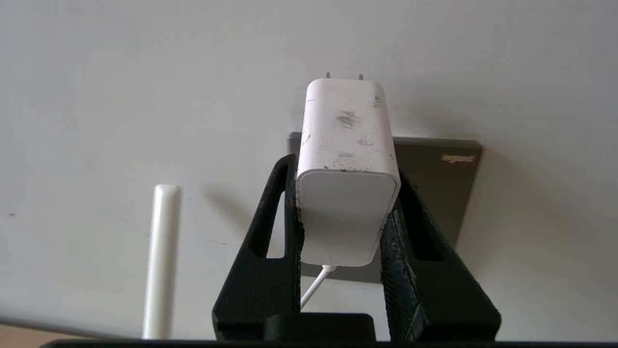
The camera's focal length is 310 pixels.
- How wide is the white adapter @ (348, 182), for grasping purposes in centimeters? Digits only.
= 2.8
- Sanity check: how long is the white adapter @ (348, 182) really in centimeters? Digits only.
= 7.0
